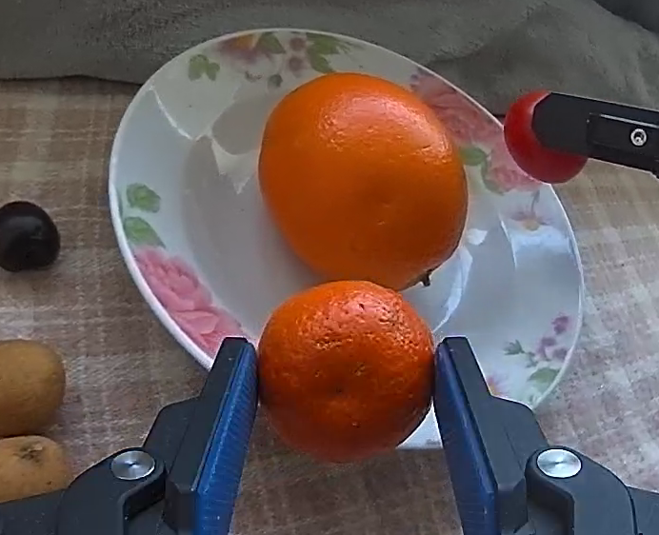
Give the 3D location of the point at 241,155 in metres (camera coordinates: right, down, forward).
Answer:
(-0.033, -0.041, 0.215)

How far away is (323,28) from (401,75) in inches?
1.65

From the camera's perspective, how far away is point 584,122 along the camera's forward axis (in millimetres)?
162

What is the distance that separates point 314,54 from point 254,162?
0.060m

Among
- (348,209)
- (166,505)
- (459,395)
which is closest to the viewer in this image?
(166,505)

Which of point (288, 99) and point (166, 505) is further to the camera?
point (288, 99)

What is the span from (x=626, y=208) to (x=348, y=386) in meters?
0.283

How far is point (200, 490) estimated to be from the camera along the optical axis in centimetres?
7.6

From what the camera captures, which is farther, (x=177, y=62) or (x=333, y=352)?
(x=177, y=62)

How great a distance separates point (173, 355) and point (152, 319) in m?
0.014

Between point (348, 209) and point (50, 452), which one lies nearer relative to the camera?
point (50, 452)

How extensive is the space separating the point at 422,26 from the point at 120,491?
0.255m

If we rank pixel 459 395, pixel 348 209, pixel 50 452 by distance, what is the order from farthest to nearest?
pixel 348 209 → pixel 50 452 → pixel 459 395

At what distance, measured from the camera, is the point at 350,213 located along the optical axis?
0.564ft

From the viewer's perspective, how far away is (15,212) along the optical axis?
165mm

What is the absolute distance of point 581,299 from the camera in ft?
0.694

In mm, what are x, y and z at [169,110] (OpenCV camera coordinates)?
(-57, -54, 195)

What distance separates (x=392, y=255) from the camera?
0.578 ft

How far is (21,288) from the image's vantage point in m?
0.171

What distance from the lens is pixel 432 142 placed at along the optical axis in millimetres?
174

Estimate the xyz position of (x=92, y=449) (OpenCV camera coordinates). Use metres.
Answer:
(-0.068, 0.054, 0.155)

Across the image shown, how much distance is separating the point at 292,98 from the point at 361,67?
78 mm

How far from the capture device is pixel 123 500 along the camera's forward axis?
73 mm
